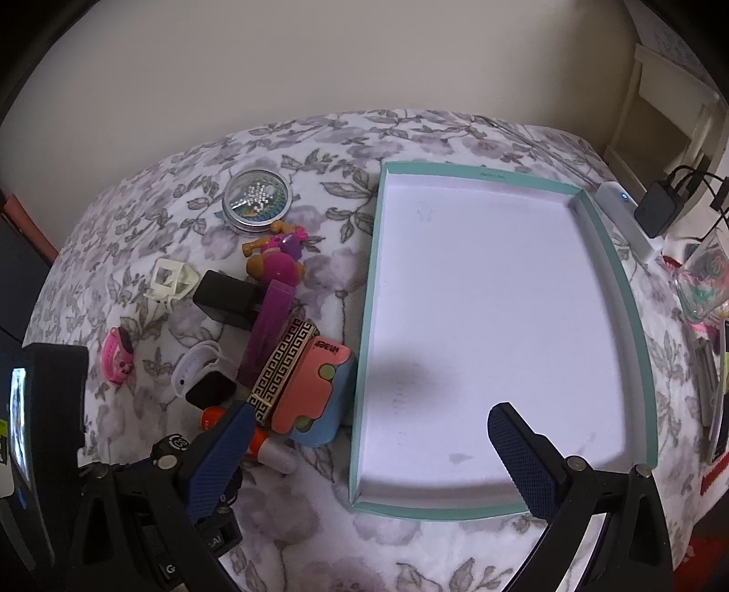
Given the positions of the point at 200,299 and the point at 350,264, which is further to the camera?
the point at 350,264

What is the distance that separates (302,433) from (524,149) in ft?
1.436

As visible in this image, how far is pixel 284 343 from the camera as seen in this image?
7.48 inches

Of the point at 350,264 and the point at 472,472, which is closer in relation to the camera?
the point at 472,472

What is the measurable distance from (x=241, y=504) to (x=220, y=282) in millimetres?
166

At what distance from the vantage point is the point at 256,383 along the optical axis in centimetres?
17.8

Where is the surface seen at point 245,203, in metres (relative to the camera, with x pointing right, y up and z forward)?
(-0.117, 0.110, 0.229)

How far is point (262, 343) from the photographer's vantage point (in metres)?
0.185

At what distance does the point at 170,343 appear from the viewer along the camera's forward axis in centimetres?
21.6

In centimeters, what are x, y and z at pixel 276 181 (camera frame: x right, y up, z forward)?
(-9.2, 13.8, 24.2)

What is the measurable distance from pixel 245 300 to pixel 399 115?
0.385m

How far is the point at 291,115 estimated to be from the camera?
390 mm

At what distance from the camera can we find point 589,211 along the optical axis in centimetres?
21.5

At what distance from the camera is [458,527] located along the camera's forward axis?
0.450ft

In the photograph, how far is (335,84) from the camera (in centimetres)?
34.3

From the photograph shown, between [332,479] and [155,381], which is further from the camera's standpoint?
[155,381]

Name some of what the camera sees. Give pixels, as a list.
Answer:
- floral bedspread [136, 218]
- teal-rimmed box [638, 327]

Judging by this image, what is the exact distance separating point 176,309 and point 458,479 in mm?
285
